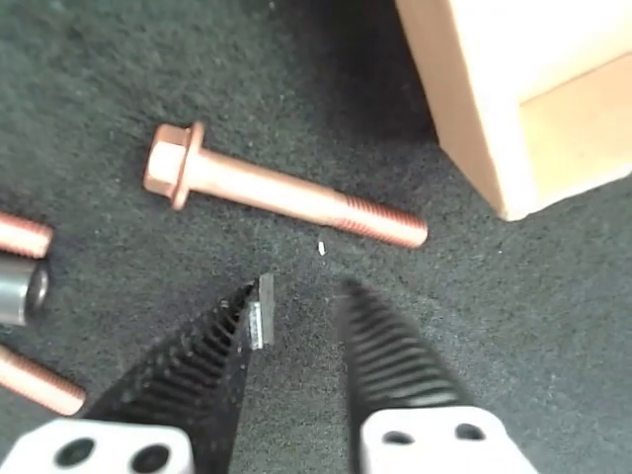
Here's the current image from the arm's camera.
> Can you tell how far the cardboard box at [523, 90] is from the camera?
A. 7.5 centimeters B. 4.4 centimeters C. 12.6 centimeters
C. 12.6 centimeters
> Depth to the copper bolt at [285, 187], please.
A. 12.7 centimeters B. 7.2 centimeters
A. 12.7 centimeters
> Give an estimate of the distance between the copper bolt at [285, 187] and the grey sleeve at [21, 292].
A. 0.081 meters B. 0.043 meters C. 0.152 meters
A. 0.081 meters
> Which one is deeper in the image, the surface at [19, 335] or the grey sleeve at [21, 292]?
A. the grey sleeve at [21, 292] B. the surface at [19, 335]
B. the surface at [19, 335]
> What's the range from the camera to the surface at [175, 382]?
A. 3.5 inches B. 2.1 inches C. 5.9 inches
A. 3.5 inches
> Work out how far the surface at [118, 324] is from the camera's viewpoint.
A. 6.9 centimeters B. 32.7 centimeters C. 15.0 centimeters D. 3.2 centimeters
C. 15.0 centimeters
